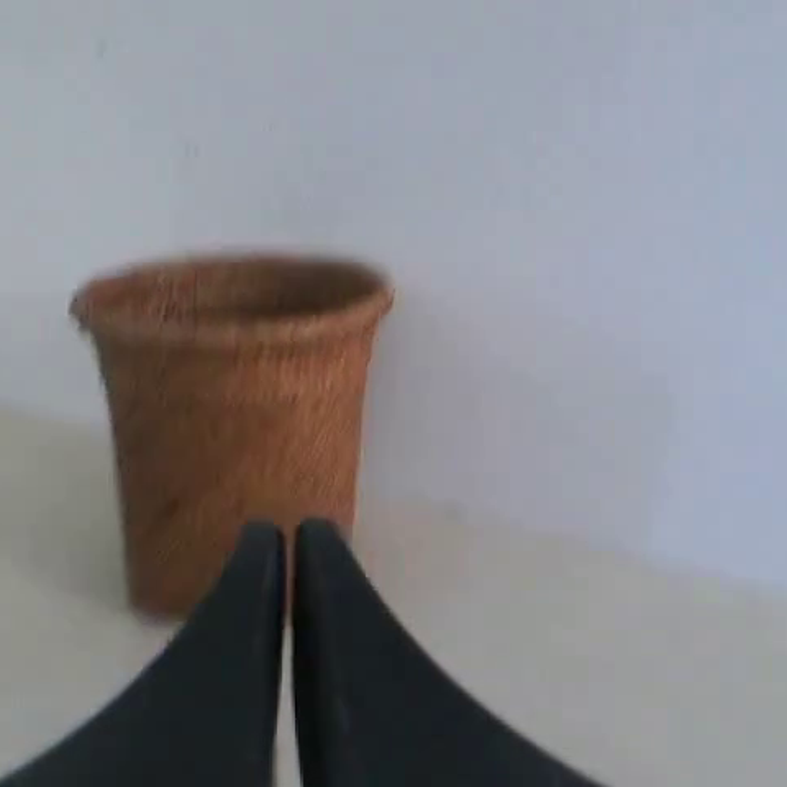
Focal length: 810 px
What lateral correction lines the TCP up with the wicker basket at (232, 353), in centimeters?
Left: 3.9 cm.

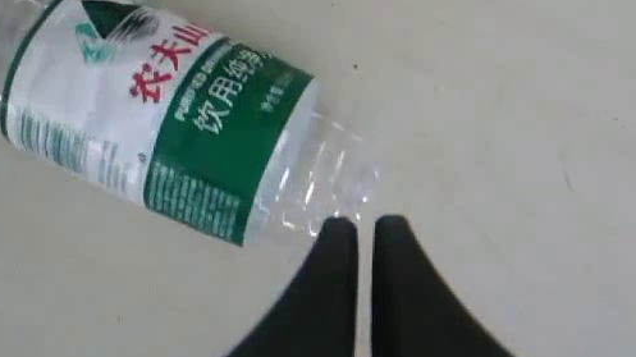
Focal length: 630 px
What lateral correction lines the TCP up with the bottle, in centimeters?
Left: 6.3 cm.

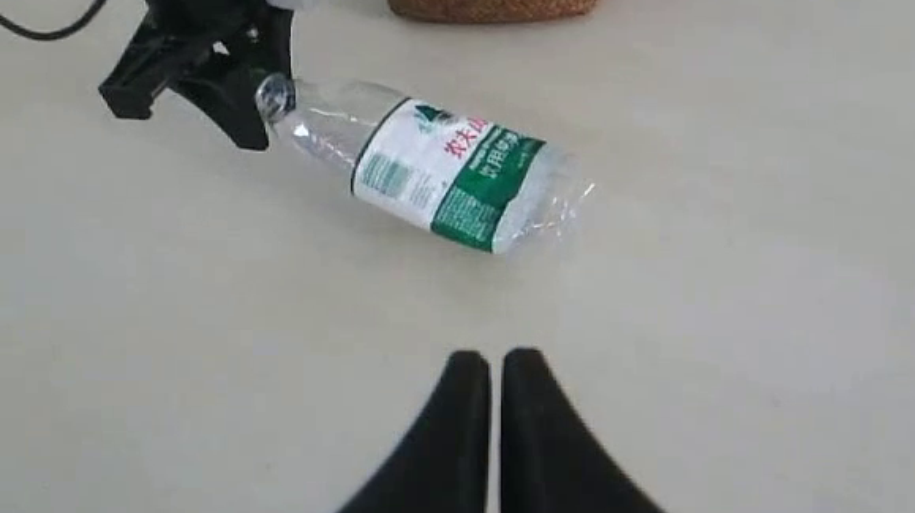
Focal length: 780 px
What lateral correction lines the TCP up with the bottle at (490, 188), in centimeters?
Left: 0.3 cm.

